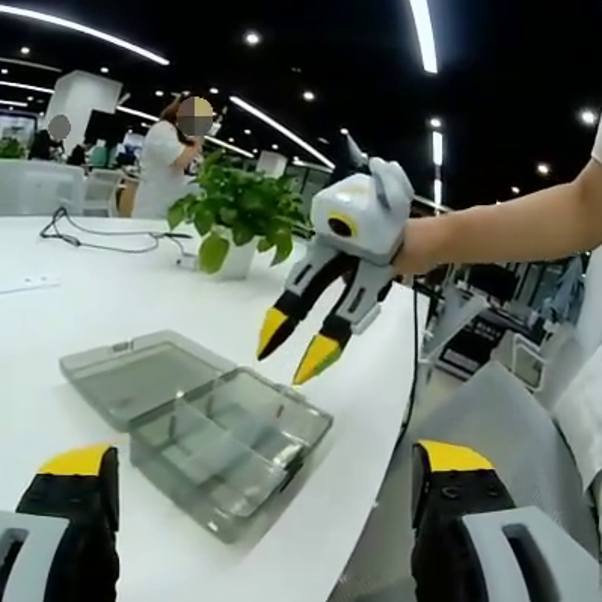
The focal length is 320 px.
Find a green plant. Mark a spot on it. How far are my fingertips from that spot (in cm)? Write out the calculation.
Where the fingertips would meet: pixel (271, 457), depth ≈ 11.6 cm
Green plant: pixel (243, 205), depth ≈ 70.1 cm
Forward = object depth − fingertip depth = 70.1 − 11.6 = 58.5 cm
Right of the fingertips ≈ -4.6 cm
Down from the fingertips ≈ -29.4 cm
Total distance = √(forward² + right² + down²) = √(58.5² + (-4.6)² + (-29.4)²) = 65.6 cm
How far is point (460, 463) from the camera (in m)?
0.080
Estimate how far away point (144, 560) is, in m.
0.150
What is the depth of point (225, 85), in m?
4.095
